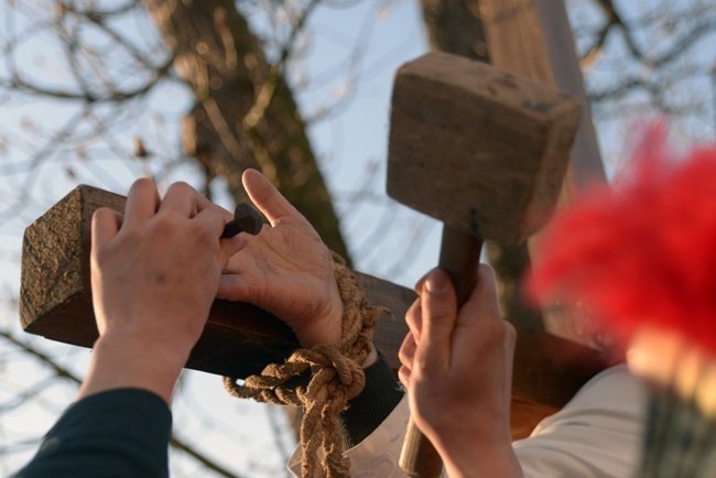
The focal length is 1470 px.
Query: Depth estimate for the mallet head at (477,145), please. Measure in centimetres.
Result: That's 115.2 centimetres.
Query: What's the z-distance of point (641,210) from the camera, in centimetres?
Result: 91.6 centimetres.
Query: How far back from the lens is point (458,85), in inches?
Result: 45.3 inches.
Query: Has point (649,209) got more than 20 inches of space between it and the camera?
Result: yes
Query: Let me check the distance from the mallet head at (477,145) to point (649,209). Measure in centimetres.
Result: The distance is about 26.0 centimetres.
